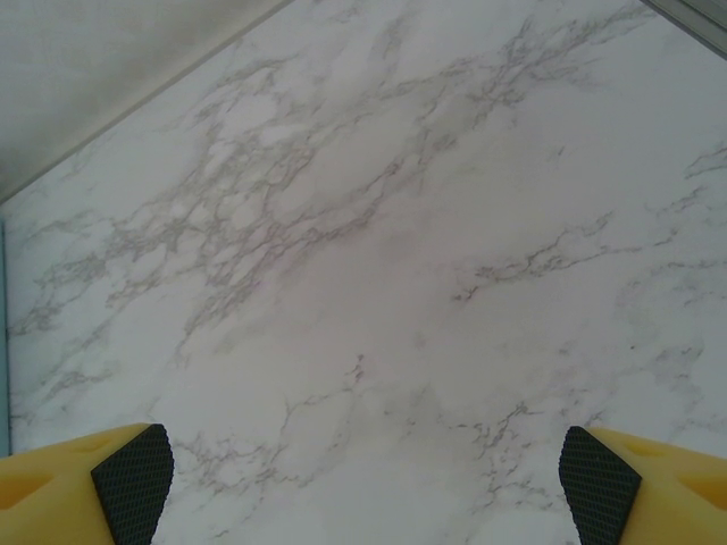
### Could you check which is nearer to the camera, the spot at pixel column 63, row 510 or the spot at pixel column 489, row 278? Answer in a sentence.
The spot at pixel column 63, row 510 is in front.

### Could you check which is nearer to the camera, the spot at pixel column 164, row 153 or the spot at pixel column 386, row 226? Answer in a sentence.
The spot at pixel column 386, row 226 is in front.

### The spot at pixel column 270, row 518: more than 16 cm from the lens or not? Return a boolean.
True

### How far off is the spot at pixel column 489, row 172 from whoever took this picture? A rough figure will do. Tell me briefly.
Close to 28 cm.

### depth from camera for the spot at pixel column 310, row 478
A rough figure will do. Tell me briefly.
Looks like 25 cm.

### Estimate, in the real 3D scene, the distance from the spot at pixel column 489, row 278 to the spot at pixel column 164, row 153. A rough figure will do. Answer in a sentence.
I get 31 cm.

